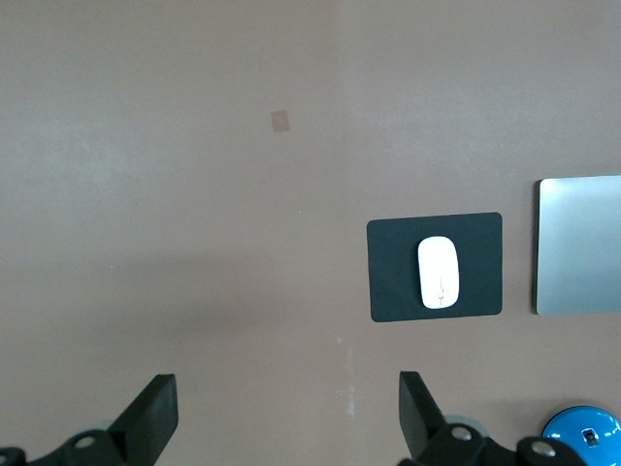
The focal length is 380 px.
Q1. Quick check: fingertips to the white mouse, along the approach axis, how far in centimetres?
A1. Approx. 39.8 cm

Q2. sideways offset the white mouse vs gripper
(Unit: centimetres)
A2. Right 19.8 cm

